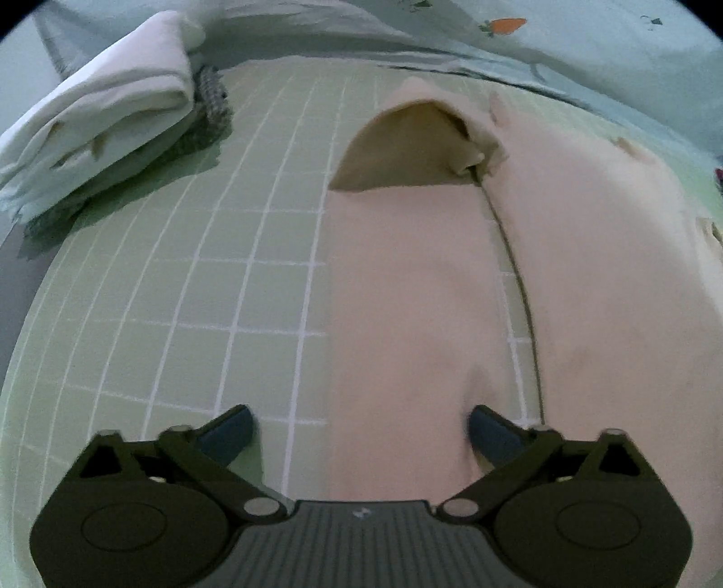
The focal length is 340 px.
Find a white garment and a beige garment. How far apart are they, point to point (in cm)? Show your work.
White garment: at (136, 88), depth ≈ 15.6 cm
Beige garment: at (418, 331), depth ≈ 17.1 cm
Gap across the image ≈ 25.6 cm
Depth gap = 17.1 - 15.6 = 1.5 cm
Total distance = √(gap across the image² + depth gap²) = √(25.6² + 1.5²) = 25.6 cm
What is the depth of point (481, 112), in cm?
31.5
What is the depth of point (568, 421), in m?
0.145
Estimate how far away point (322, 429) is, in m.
0.145
